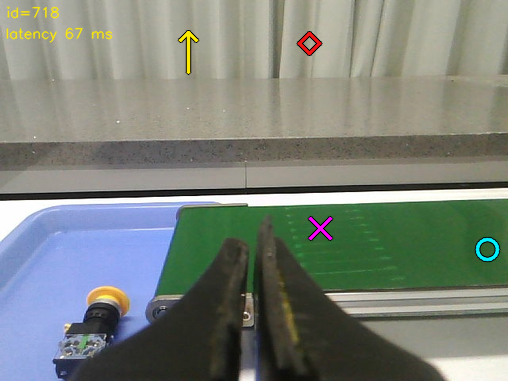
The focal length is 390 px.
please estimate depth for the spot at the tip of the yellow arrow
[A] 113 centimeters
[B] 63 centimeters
A
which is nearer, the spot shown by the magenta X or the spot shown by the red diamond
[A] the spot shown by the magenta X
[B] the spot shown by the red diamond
A
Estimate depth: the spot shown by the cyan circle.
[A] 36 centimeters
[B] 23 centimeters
A
